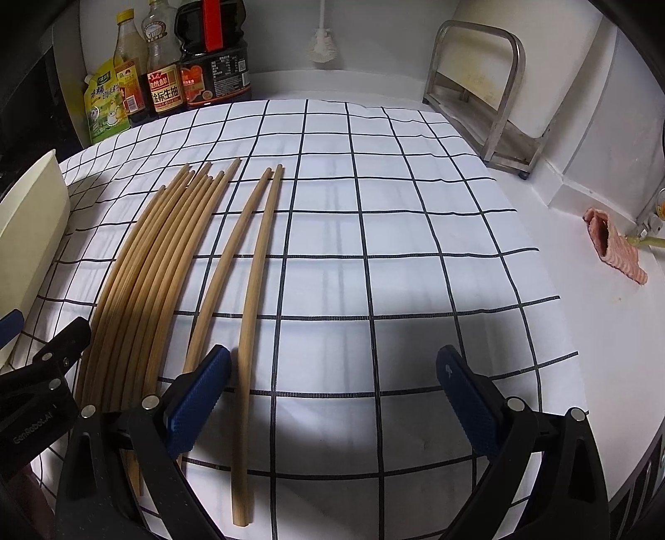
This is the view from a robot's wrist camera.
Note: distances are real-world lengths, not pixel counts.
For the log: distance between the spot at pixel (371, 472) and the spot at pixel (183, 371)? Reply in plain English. approx 0.10 m
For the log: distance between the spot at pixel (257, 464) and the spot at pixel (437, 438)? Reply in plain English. approx 0.08 m
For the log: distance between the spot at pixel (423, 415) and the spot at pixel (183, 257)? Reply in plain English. approx 0.16 m
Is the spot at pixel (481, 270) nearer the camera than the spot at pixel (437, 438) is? no
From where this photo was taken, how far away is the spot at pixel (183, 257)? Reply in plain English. Approximately 0.14 m.
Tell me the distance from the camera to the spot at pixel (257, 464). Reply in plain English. About 0.09 m from the camera.
